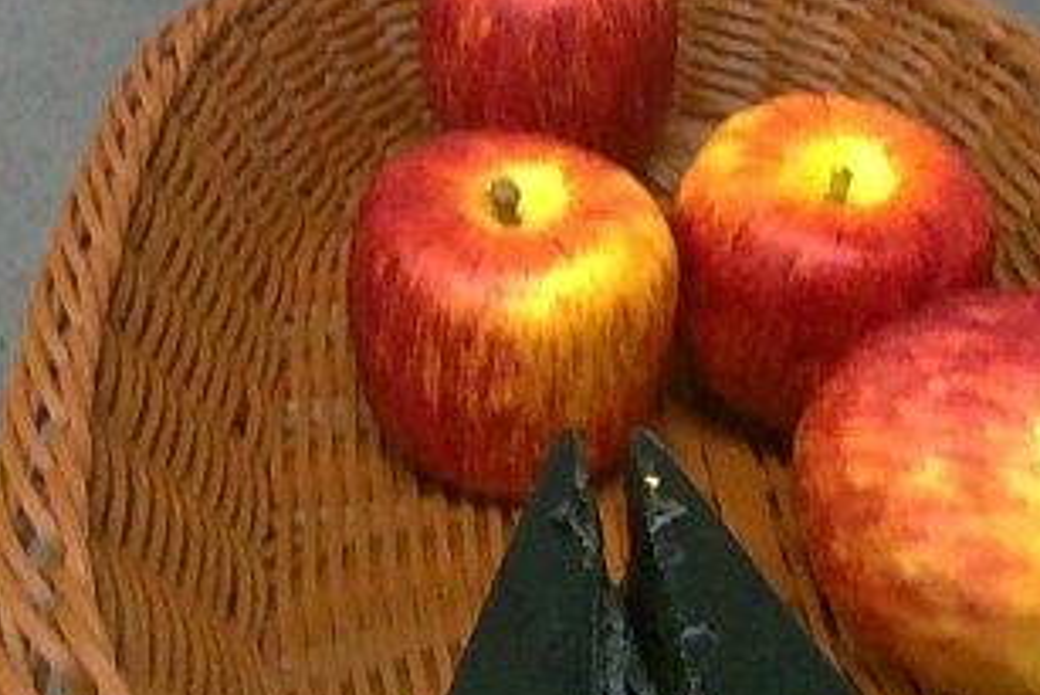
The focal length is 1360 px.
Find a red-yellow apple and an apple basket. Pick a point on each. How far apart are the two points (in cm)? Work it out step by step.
Red-yellow apple: pixel (828, 211), depth ≈ 26.5 cm
Apple basket: pixel (225, 605), depth ≈ 24.4 cm
Gap in the image plane ≈ 13.4 cm
Depth gap = 26.5 - 24.4 = 2.1 cm
Total distance = √(gap in the image plane² + depth gap²) = √(13.4² + 2.1²) = 13.6 cm
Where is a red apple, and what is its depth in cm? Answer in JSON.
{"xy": [1021, 466], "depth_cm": 21.0}
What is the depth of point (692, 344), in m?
0.287
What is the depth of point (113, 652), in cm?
18.5
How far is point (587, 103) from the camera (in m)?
0.343
